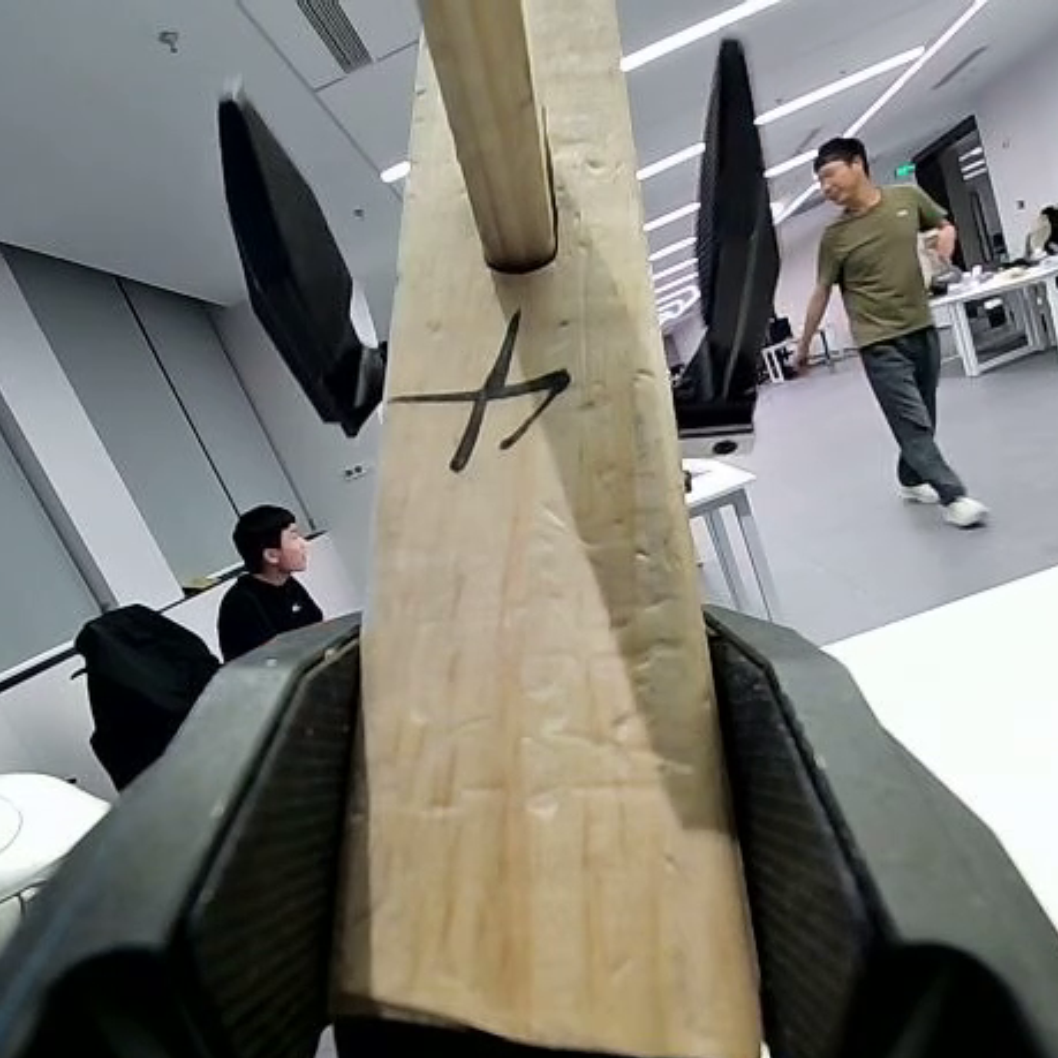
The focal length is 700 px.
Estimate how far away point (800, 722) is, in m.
0.066
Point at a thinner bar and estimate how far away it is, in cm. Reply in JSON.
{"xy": [487, 116], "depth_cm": 8.7}
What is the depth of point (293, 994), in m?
0.065
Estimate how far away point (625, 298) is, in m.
0.100
